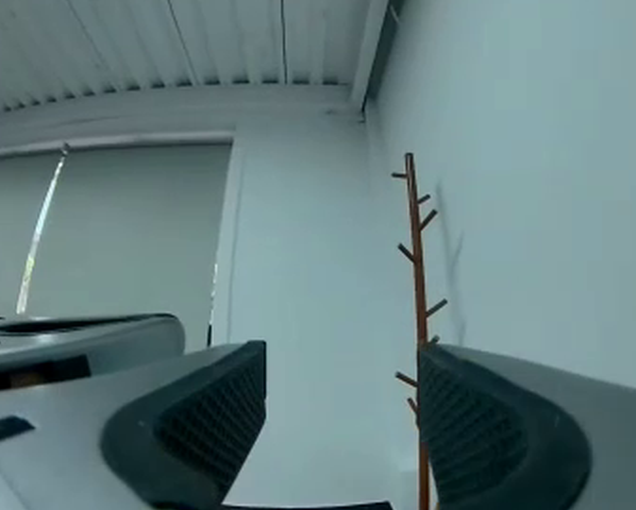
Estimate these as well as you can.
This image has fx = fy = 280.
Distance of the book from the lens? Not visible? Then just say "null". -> null
Can you tell how far the thin brown wooden coat stand is from the camera? Not visible? Then just say "null". -> 0.90 metres
Distance from camera to point column 191, row 295 minus distance to point column 570, row 252: what is it? -> 1.47 metres
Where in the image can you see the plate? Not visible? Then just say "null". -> null
Quick one: depth of point column 385, row 429? -> 1.65 metres
